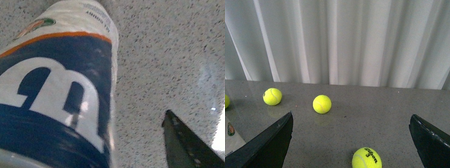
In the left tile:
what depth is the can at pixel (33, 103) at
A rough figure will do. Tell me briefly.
The depth is 3 inches.
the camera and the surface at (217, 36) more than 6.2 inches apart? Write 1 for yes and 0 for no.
1
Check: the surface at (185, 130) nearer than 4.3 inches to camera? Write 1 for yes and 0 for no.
1
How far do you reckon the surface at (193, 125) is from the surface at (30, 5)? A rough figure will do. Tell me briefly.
9 inches
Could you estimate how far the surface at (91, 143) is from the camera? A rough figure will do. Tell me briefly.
Estimated at 3 inches.
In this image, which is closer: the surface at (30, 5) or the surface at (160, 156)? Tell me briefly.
That would be the surface at (30, 5).
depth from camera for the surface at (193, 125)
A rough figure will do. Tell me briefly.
11 inches, roughly.
